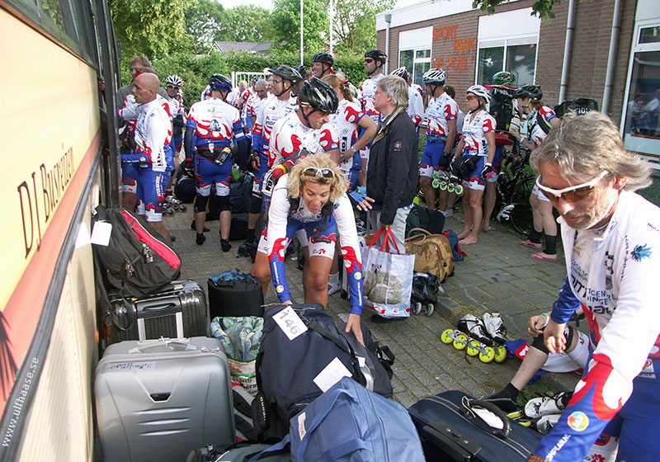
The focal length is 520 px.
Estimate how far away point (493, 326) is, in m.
4.340
